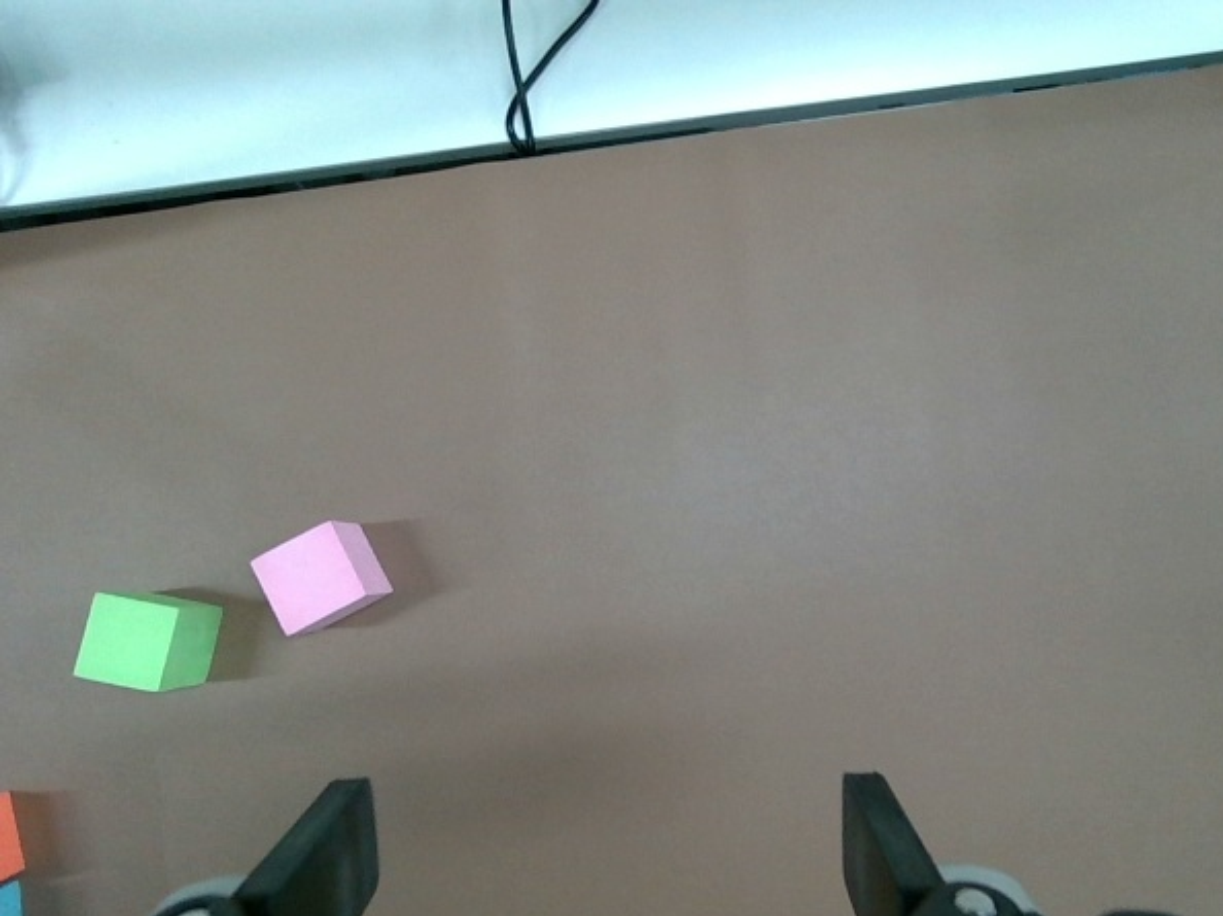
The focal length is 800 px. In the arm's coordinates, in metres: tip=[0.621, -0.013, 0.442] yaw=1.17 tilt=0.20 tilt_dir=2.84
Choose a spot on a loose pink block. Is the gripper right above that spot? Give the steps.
Loose pink block: pixel (320, 579)
Where the gripper would land: (657, 625)
Error right in the image ≈ -0.232 m
Error up in the image ≈ 0.040 m
Image right, in the arm's axes = (cos(yaw), sin(yaw)) = (cos(1.17), sin(1.17)) = (0.390, 0.921)
Image up, in the arm's axes = (-sin(yaw), cos(yaw)) = (-0.921, 0.390)
Move = error right × image right + error up × image up = -0.232 × (0.390, 0.921) + 0.040 × (-0.921, 0.390) = (-0.127, -0.198) m
Target = tip + move = (0.621, -0.013) + (-0.127, -0.198) = (0.494, -0.211) m
Length of the move = √((-0.127)² + (-0.198)²) = 0.235 m
Lined up (within 0.02 m)? 0.235 ≥ 0.02, so no
